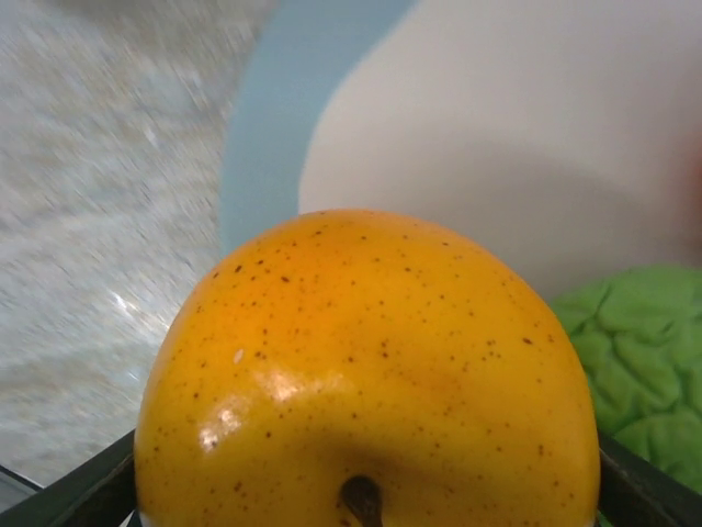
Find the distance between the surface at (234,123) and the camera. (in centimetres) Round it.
14
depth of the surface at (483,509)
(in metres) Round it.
0.06
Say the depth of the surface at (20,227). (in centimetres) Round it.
16
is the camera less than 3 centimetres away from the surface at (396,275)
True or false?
False.
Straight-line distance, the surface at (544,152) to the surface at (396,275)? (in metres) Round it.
0.10
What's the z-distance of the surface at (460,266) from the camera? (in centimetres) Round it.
7
